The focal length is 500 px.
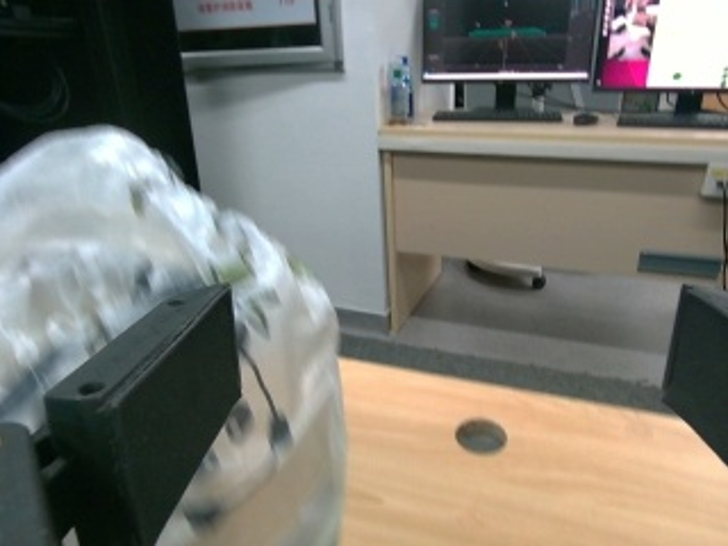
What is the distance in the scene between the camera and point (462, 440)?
46.9cm

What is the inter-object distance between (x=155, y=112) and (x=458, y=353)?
1.225 meters

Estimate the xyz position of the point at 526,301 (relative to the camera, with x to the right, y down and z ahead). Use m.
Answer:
(0.671, 0.116, 1.979)

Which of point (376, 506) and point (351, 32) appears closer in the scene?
point (376, 506)

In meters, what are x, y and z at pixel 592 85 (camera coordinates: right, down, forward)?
(0.765, -0.628, 1.581)

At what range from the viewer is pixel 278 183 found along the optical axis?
1.771 meters

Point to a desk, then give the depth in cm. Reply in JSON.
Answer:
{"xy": [610, 194], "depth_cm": 133.9}

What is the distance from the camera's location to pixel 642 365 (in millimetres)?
1533

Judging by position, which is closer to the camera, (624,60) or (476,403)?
(476,403)

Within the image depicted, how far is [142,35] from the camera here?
1.449 meters

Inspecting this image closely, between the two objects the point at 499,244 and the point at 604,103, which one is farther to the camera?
the point at 604,103

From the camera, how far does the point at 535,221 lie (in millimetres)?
1468

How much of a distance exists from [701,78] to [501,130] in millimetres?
646

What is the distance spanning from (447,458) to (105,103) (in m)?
1.476

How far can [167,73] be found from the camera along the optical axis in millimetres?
1498

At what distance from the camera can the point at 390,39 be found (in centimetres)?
153.3

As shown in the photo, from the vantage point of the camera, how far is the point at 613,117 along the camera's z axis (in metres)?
1.558

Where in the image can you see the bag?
(98, 283)

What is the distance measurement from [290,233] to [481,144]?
2.535 ft
